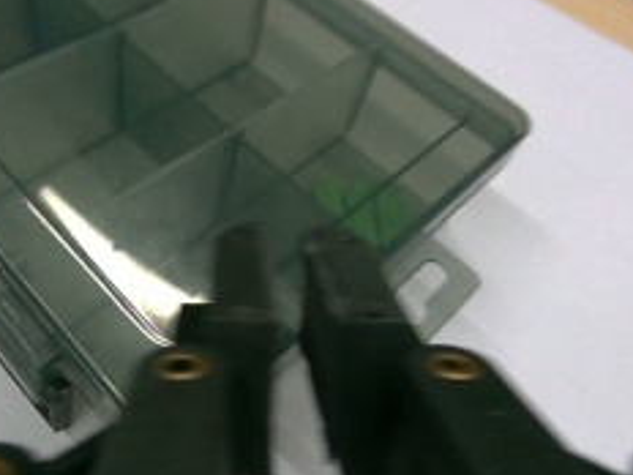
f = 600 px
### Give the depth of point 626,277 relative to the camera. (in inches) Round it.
It's roughly 8 inches from the lens.

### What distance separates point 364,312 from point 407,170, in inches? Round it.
Approximately 5 inches.

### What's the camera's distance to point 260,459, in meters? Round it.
Point 260,459 sits about 0.08 meters away.

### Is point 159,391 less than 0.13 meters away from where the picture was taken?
yes

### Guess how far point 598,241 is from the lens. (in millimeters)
About 217 millimeters.

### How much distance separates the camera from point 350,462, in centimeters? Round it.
That's 8 centimeters.

